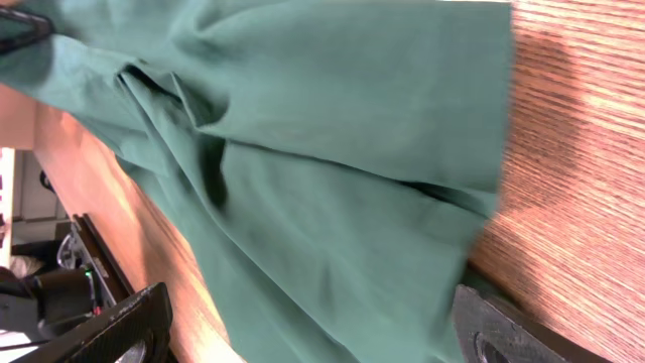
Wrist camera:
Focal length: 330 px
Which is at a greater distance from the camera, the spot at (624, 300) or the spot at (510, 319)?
the spot at (624, 300)

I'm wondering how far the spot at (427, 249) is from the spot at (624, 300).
about 7.5cm

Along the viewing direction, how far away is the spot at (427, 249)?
about 16.3cm

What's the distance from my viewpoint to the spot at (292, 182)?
about 20.5cm

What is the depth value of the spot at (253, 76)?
about 22.3cm

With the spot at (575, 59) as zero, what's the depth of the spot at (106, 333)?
about -6.6cm

